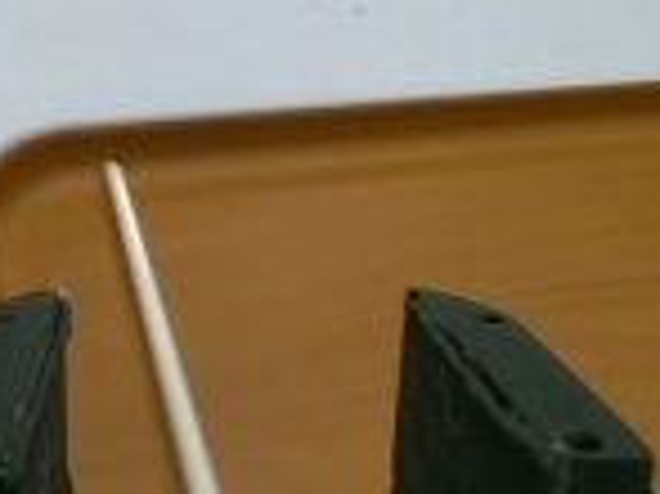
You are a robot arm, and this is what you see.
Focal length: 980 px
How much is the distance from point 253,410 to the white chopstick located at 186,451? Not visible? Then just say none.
19 millimetres.

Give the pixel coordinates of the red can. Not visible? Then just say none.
none

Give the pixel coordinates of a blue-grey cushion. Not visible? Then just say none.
none

